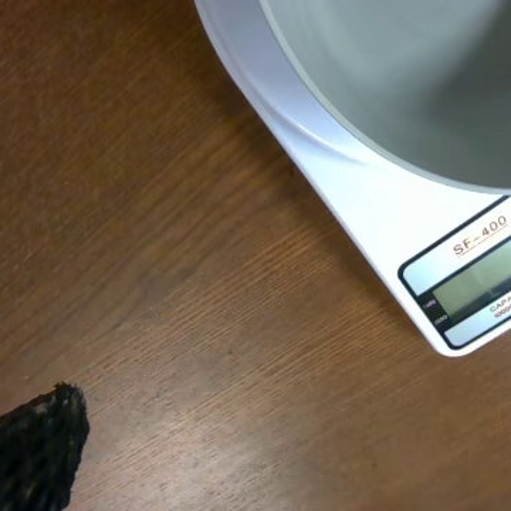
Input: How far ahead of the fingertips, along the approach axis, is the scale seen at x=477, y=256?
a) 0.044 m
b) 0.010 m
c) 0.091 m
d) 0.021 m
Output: c)
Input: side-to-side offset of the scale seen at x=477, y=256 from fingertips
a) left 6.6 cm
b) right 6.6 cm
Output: b)
